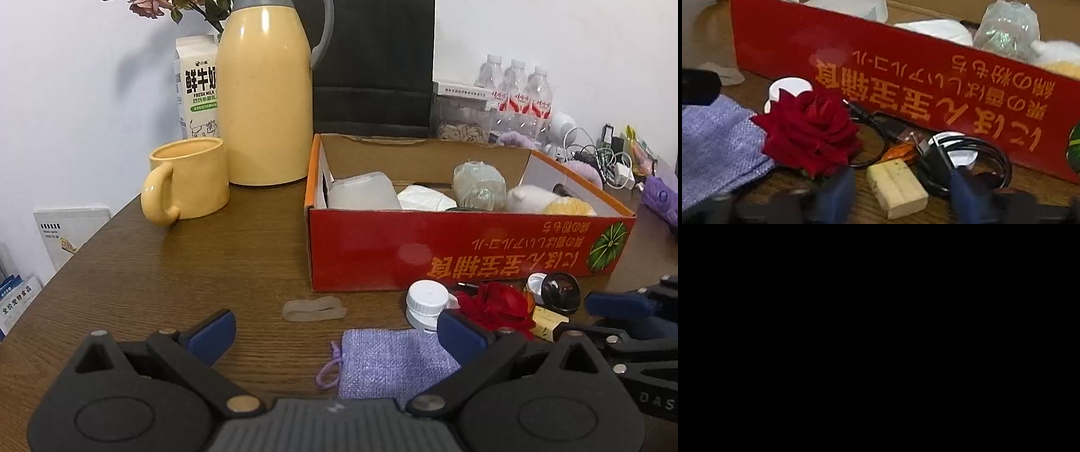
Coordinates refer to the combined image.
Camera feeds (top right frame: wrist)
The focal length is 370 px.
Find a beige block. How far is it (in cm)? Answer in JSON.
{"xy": [897, 189], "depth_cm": 18.3}
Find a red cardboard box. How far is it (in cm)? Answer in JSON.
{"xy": [903, 66], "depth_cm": 22.2}
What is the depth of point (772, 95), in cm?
22.8
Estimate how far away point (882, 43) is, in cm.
22.0
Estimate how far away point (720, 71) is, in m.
0.278
